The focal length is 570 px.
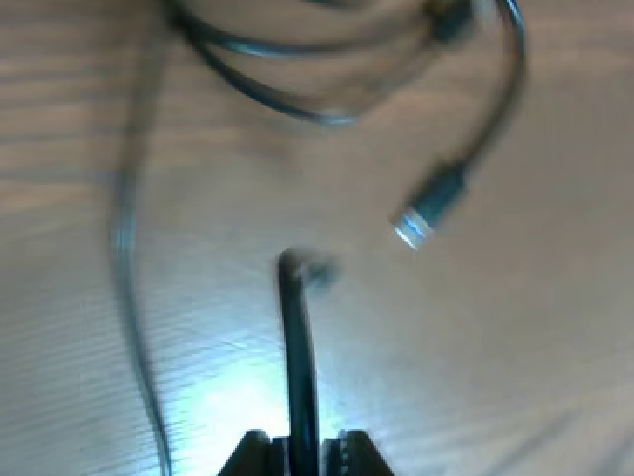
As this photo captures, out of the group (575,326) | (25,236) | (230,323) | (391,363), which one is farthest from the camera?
(575,326)

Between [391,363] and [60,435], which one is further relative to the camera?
[391,363]

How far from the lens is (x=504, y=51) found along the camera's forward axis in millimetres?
281

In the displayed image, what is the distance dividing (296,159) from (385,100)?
5.1cm

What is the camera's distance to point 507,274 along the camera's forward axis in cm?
29.2

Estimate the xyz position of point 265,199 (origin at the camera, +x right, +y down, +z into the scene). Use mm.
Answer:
(-24, -17, 259)

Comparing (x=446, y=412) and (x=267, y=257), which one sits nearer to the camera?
(x=267, y=257)

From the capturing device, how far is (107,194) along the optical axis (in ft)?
0.794

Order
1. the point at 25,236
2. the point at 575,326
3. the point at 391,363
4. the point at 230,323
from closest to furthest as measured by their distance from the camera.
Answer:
the point at 25,236 < the point at 230,323 < the point at 391,363 < the point at 575,326

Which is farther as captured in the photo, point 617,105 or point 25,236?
point 617,105

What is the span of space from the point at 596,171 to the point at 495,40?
8.8cm

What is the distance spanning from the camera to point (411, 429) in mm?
287

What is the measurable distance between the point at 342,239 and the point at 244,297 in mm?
53

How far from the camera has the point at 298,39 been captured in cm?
25.6

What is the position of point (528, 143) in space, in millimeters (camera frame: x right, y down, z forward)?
(106, -47, 289)

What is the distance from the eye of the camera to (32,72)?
0.231 m

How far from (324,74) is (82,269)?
0.138 m

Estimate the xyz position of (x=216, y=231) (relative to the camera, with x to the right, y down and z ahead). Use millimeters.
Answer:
(-45, -3, 255)

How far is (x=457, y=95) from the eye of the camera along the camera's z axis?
277 mm

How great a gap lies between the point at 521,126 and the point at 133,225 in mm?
194

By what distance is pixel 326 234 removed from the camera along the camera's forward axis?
267mm

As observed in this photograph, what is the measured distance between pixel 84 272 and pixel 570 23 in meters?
0.262

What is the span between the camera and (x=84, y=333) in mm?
244
